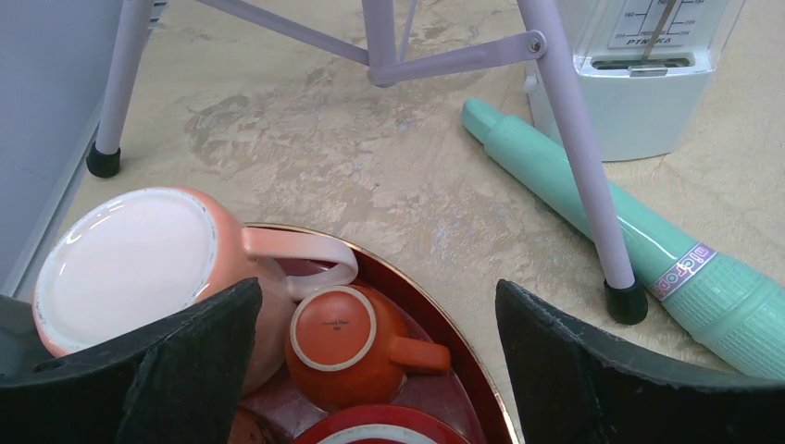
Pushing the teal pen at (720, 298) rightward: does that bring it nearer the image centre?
No

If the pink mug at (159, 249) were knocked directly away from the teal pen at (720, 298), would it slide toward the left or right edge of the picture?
Left

